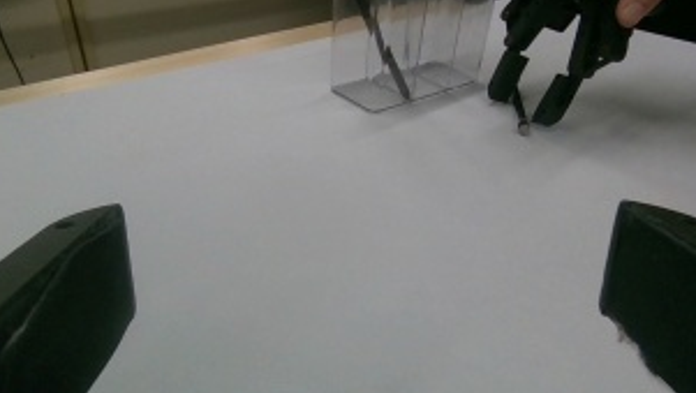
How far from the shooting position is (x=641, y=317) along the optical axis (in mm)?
90

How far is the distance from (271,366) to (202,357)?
2.9 cm

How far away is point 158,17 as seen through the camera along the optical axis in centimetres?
146.1

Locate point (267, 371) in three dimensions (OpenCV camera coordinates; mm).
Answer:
(-32, 69, 198)

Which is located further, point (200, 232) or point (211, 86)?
point (211, 86)

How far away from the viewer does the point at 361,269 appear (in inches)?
9.84

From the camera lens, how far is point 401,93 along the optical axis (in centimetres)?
39.9

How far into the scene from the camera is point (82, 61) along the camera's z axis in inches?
54.15

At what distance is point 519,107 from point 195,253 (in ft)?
0.919

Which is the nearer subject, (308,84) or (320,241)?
(320,241)

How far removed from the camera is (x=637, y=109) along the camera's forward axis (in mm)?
426

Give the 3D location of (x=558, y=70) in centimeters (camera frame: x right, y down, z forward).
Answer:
(20.0, -12.1, 49.0)

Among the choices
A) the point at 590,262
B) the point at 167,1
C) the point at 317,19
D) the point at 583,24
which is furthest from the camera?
the point at 317,19

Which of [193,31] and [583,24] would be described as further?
[193,31]

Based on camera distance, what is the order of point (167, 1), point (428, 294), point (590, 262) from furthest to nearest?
point (167, 1) → point (590, 262) → point (428, 294)

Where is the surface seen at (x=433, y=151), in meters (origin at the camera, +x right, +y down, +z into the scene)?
(0.058, -0.031, 0.351)

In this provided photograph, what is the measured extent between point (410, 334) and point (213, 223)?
122 millimetres

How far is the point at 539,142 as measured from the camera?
1.214 ft

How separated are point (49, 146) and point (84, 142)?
0.073 feet

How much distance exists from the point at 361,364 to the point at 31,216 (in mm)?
199

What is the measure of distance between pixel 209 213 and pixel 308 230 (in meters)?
0.057

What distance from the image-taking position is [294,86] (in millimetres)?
429

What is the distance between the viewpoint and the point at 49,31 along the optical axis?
4.210 ft
